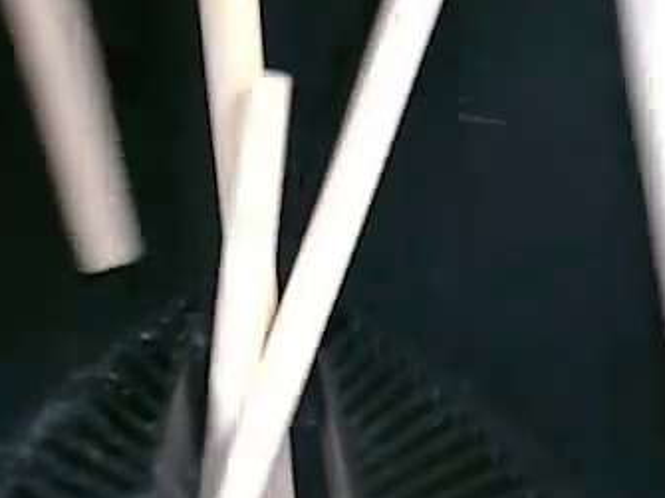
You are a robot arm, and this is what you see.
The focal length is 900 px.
In camera coordinates, point [588, 312] has a depth of 149 mm.
Point [483, 60] is at a depth of 137 mm.
A string stretched from point [493, 44] to point [588, 312] would measure 47 mm.
Point [604, 245] is at a depth of 147 mm.
Point [542, 252] has a depth from the camera of 146 mm.
